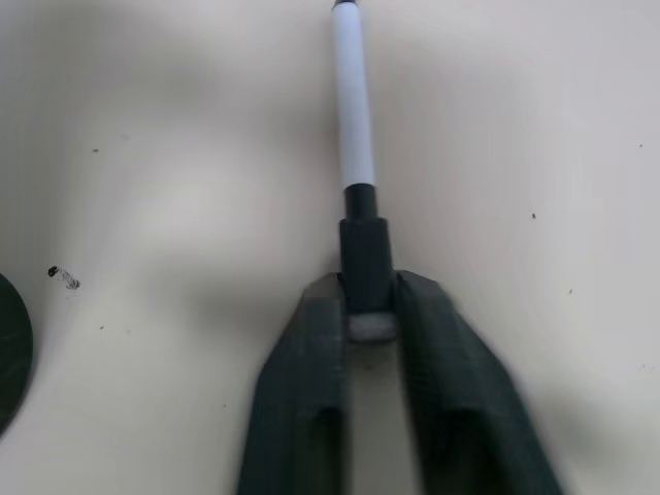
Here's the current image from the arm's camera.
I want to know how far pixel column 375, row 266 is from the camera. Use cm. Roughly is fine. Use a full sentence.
The depth of pixel column 375, row 266 is 9 cm.

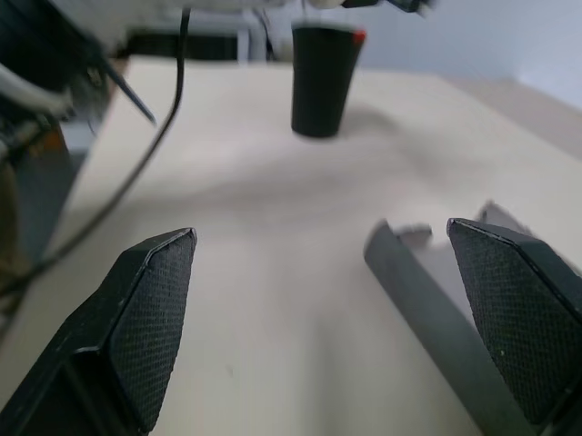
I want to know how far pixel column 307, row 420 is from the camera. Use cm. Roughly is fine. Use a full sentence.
The depth of pixel column 307, row 420 is 17 cm.

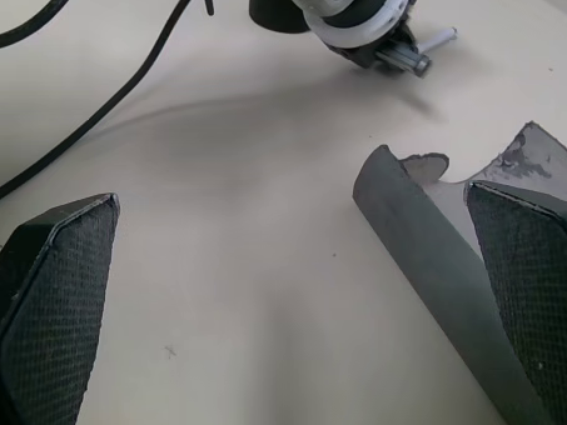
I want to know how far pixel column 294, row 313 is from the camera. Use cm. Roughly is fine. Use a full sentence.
The depth of pixel column 294, row 313 is 22 cm.

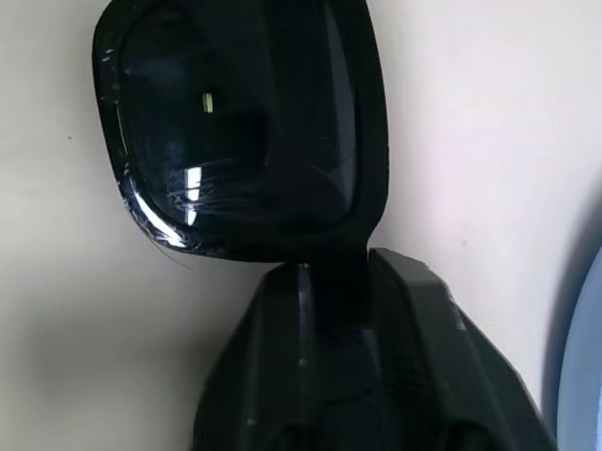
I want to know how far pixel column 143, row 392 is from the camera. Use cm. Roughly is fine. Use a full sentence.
The depth of pixel column 143, row 392 is 9 cm.

